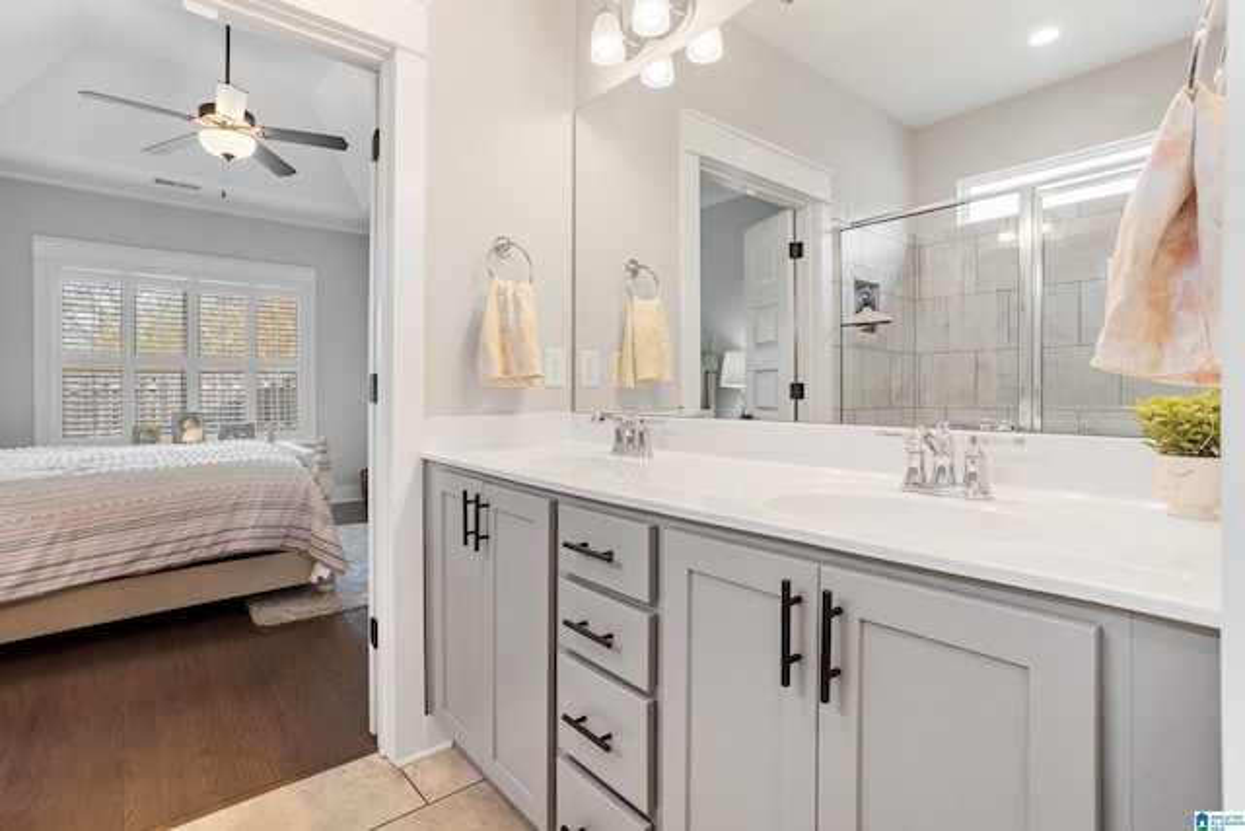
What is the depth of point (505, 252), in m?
1.954
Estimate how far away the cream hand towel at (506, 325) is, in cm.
186.9
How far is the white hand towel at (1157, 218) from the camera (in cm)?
73.9
